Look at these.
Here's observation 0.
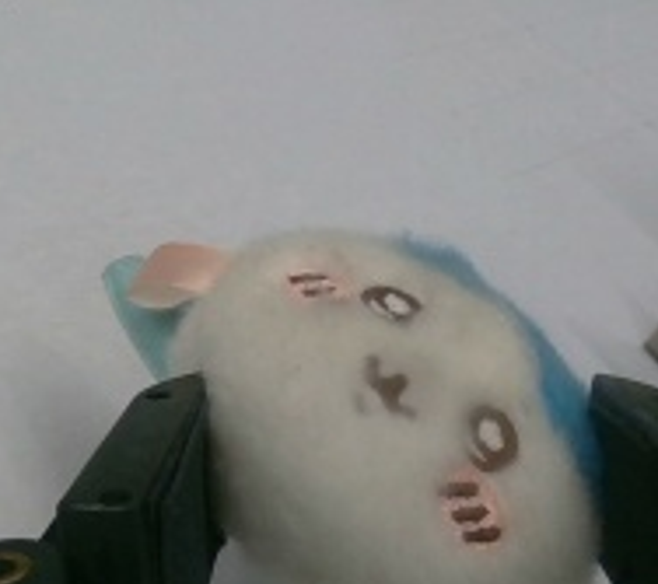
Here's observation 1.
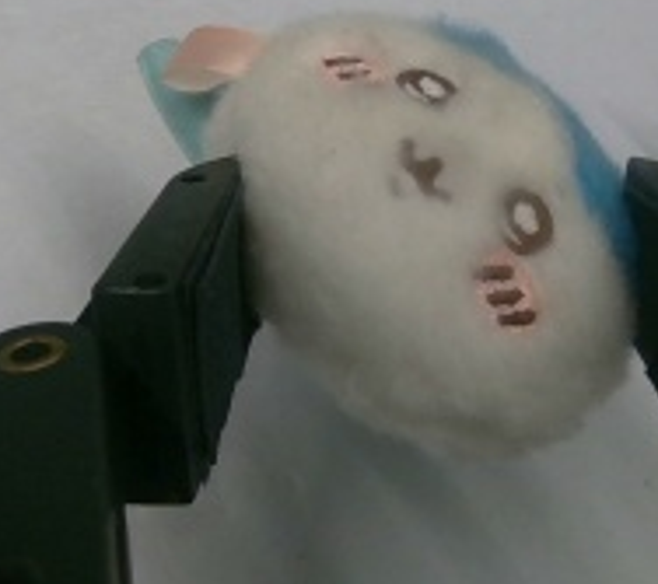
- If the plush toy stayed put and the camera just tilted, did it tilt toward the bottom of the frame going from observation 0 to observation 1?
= yes
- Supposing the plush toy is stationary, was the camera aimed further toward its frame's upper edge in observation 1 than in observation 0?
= no
